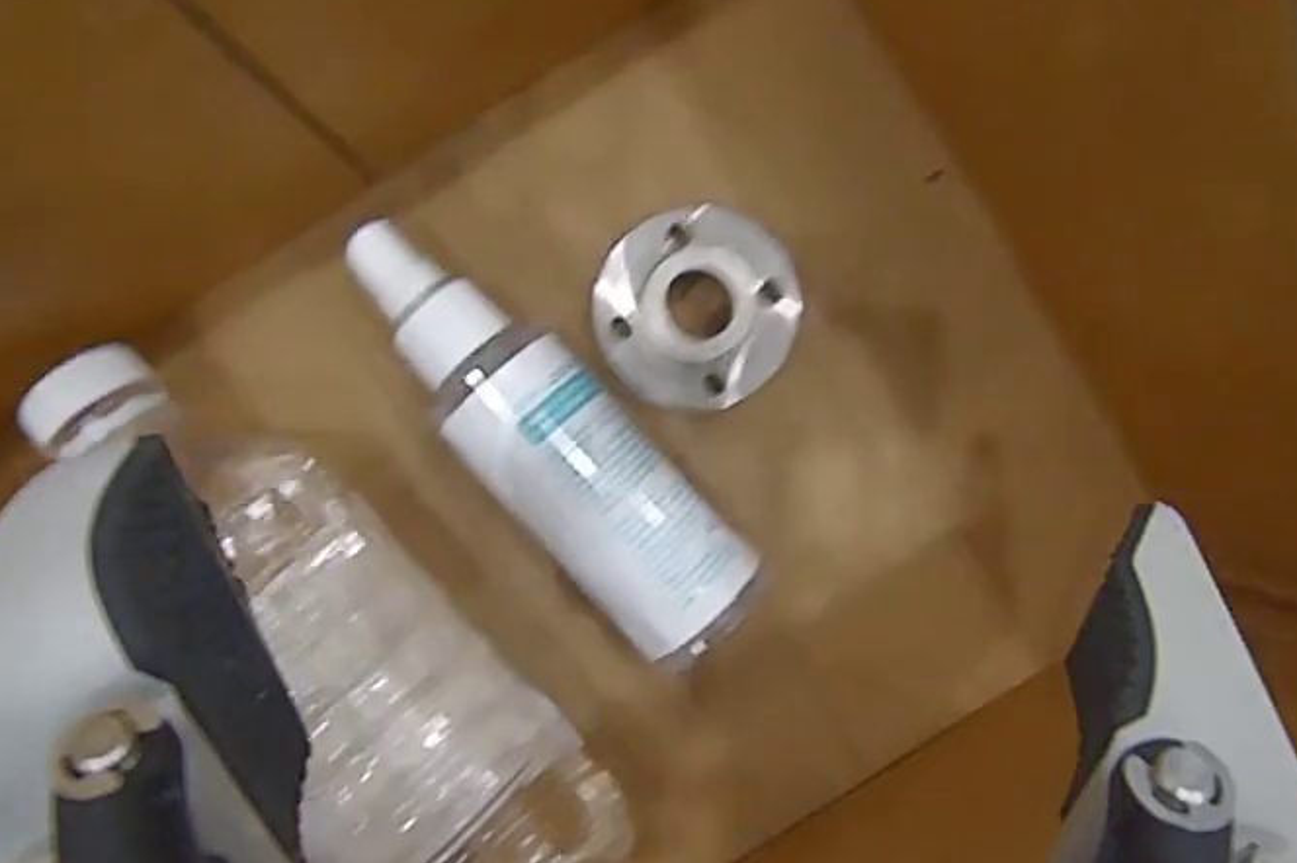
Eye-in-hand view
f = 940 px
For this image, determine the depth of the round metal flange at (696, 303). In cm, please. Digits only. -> 27.1
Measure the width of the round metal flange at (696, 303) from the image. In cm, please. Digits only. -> 6.0
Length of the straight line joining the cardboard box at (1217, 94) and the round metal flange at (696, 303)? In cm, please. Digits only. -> 14.1
